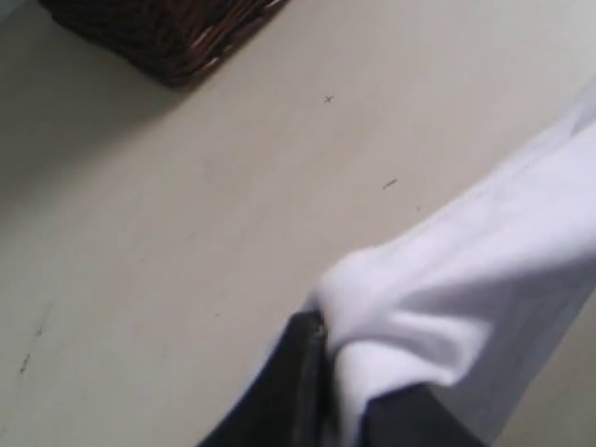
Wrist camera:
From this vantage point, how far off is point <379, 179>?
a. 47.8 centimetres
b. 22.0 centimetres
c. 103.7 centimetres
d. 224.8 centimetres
a
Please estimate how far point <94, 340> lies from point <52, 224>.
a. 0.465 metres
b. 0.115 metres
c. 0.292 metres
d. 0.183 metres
b
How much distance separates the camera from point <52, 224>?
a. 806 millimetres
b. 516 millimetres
b
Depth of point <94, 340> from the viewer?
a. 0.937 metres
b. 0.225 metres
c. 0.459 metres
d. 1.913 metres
c
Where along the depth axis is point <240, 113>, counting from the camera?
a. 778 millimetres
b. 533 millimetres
b
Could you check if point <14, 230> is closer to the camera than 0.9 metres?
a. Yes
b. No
a
